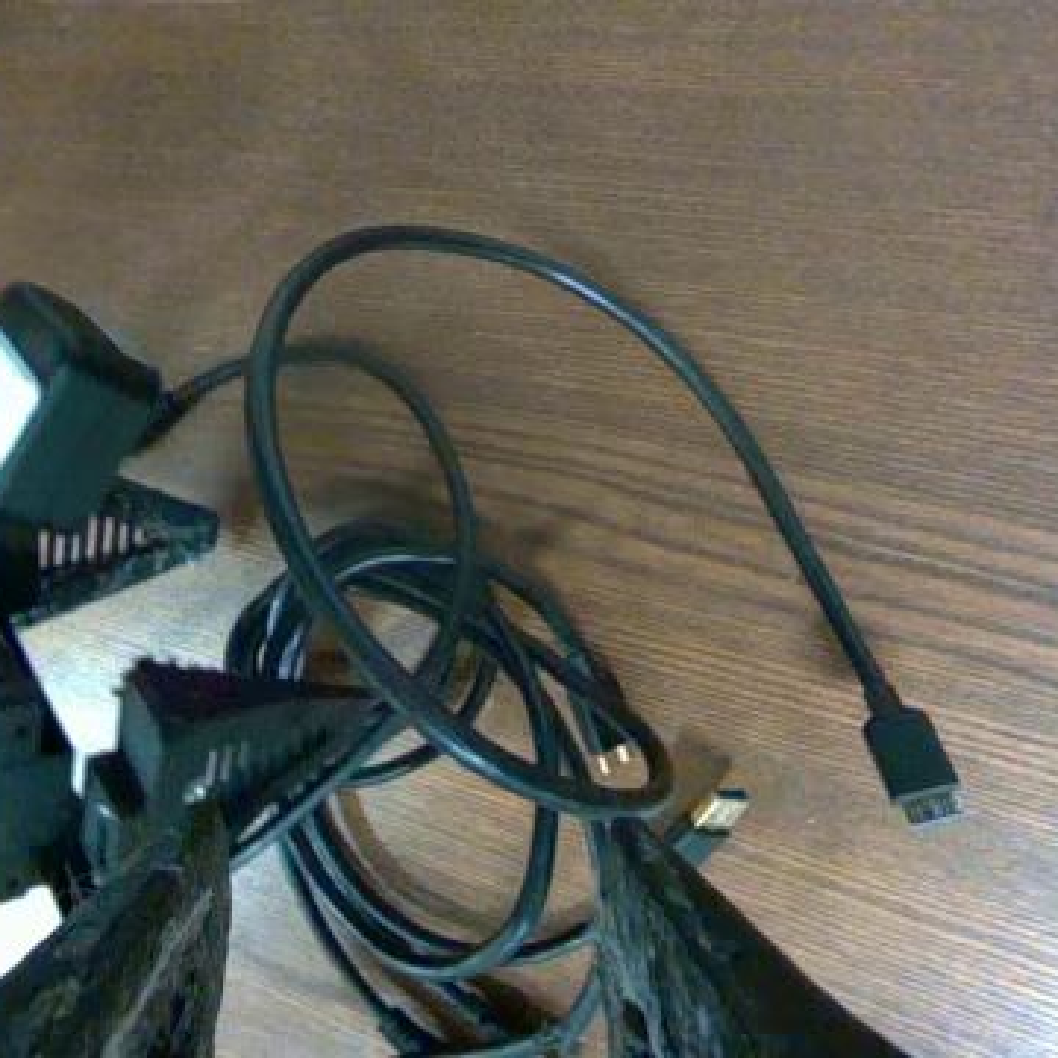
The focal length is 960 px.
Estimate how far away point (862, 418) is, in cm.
25.3
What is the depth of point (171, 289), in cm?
34.6
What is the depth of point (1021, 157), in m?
0.237
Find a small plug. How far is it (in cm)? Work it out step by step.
Location: (903, 739)
Endpoints: (881, 692), (939, 821)
Apparent span = √((939 − 881)² + (821 − 692)²) = 141 px
Real span ≈ 3.3 cm
Depth = focal length × real span / apparent span = 960 × 3.3 / 141 = 22.5 cm
